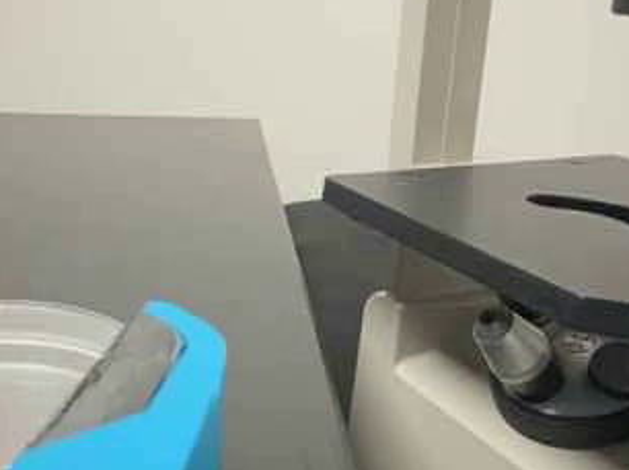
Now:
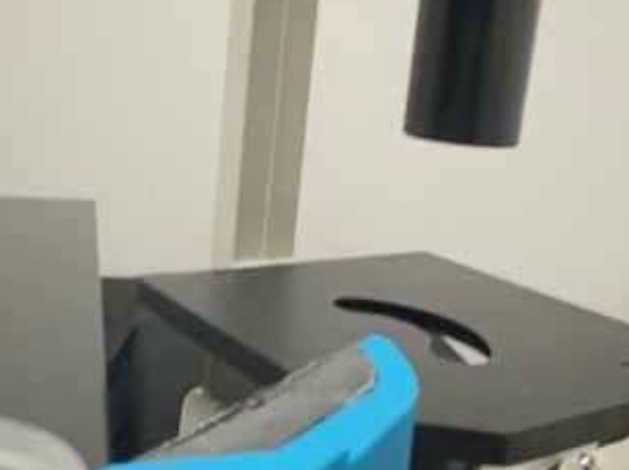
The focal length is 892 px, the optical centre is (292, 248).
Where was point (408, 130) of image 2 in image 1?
[616, 9]
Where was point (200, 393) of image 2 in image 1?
[383, 296]
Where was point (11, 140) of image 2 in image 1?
[169, 69]
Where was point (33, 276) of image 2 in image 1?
[215, 184]
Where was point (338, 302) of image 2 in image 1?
[531, 199]
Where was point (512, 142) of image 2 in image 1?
out of view
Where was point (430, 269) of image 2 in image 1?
[623, 171]
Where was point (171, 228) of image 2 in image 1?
[324, 154]
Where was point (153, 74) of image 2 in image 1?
out of view
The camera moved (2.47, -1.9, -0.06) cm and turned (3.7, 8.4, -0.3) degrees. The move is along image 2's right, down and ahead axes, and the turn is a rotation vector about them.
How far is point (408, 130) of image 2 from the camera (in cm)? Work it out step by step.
Same point in image 1: (616, 9)
Lens distortion: small
Corrected for the turn = (616, 9) rotated by (-3.7, -8.4, 0.3) degrees = (472, 79)
Parallax in x = 472 - 408 = 64 px
Pixels from centre = 472 - 292 = 180 px
Depth = (focal length × move right - pixels from centre × move ahead) / parallax = (892 × 2.47 - 180 × (-0.06)) / 64 = (2203.24 - (-10.8)) / 64 = 2214.04 / 64 = 34.6 cm
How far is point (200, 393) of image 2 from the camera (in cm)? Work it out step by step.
Same point in image 1: (383, 296)
Lens distortion: small
Corrected for the turn = (383, 296) rotated by (-3.7, -8.4, 0.3) degrees = (252, 354)
Parallax in x = 252 - 200 = 52 px
Pixels from centre = 252 - 292 = -40 px
Depth = (focal length × move right - pixels from centre × move ahead) / parallax = (892 × 2.47 - (-40) × (-0.06)) / 52 = (2203.24 - 2.4) / 52 = 2200.84 / 52 = 42.3 cm
